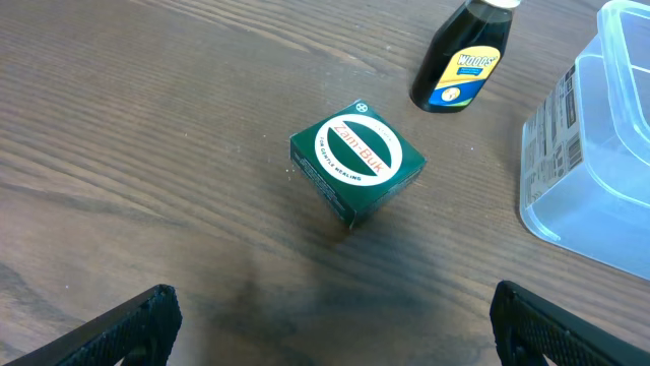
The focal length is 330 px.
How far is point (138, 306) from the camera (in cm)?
7.8
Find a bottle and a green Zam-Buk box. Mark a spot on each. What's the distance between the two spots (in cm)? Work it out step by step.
Bottle: at (465, 51), depth ≈ 22.1 cm
Green Zam-Buk box: at (360, 162), depth ≈ 20.5 cm
Difference in the image plane ≈ 10.5 cm
Depth difference = 22.1 - 20.5 = 1.6 cm
Distance = sqrt(difference in the image plane^2 + depth difference^2) = sqrt(10.5^2 + 1.6^2) = 10.6 cm
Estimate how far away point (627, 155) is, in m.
0.143
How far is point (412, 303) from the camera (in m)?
0.190
